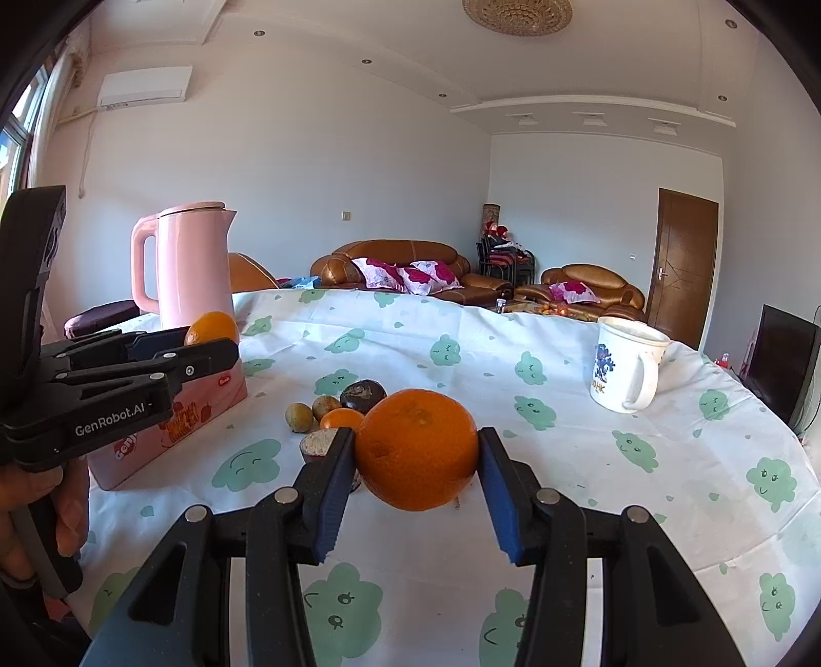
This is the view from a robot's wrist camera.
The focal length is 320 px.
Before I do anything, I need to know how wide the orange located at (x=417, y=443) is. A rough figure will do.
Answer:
around 4 cm
